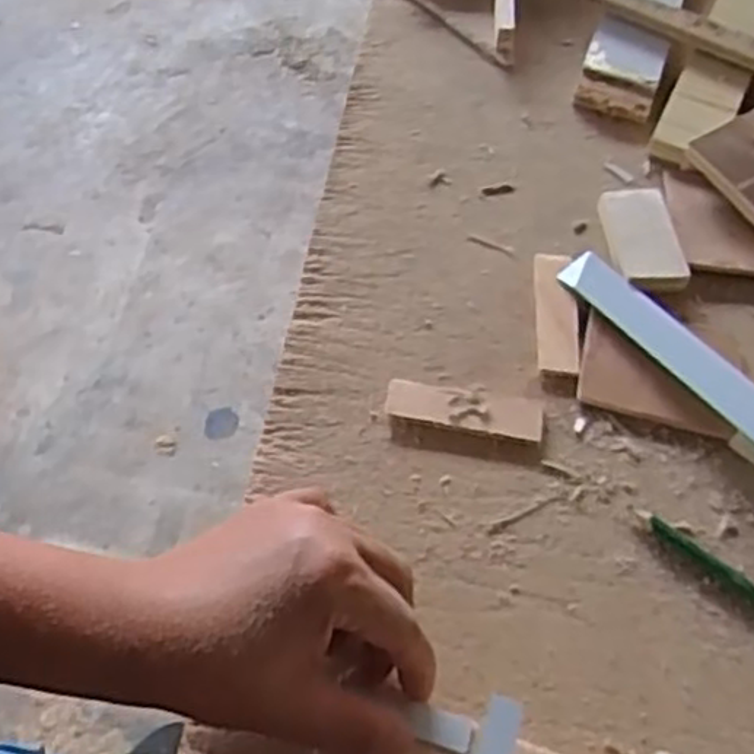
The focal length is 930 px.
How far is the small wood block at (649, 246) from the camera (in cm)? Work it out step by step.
Edges: (622, 189), (659, 292)
Actual size: about 6.0 cm
Apparent size = sqrt((659 - 622)^2 + (292 - 189)^2) = 109 px
Distance = focal length * actual size / apparent size = 930 * 6.0 / 109 = 51.2 cm
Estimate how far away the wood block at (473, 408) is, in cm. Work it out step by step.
Edges: (385, 400), (544, 425)
Actual size: about 7.8 cm
Apparent size = sqrt((544 - 385)^2 + (425 - 400)^2) = 161 px
Distance = focal length * actual size / apparent size = 930 * 7.8 / 161 = 45.1 cm
